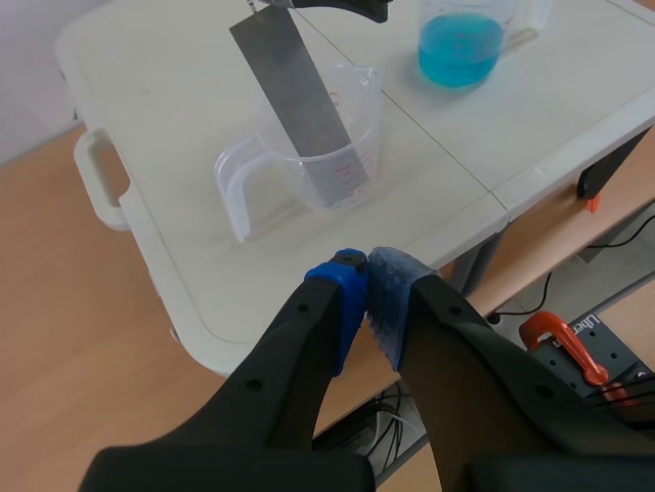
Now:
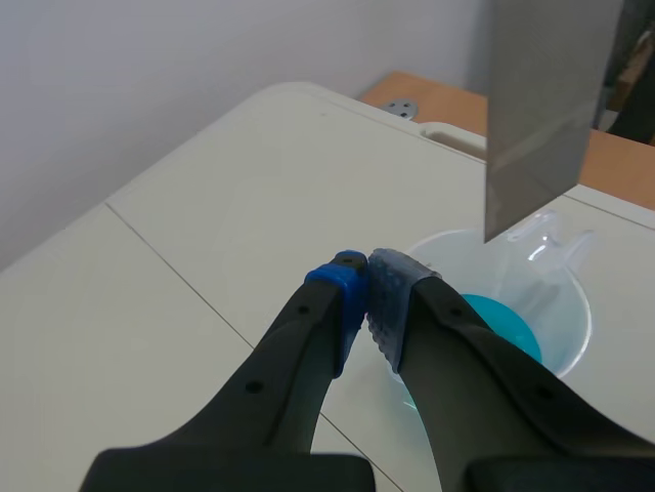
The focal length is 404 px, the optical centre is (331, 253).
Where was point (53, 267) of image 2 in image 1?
out of view
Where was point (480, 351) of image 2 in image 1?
on the gripper
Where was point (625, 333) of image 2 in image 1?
[566, 58]
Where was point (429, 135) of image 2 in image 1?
out of view
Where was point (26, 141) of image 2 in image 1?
out of view
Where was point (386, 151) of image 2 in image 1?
out of view
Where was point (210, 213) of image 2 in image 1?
out of view
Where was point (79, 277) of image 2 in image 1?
out of view
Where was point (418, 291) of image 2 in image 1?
on the gripper
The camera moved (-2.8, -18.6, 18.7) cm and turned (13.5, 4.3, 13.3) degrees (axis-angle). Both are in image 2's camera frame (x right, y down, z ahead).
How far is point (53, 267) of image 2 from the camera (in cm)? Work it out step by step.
Match in image 1: out of view, so can't triangulate
Depth by eye ≈ 38.5 cm
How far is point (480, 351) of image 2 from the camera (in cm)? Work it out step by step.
Match in image 1: it moves with the camera, so can't triangulate
Depth by eye ≈ 6.8 cm
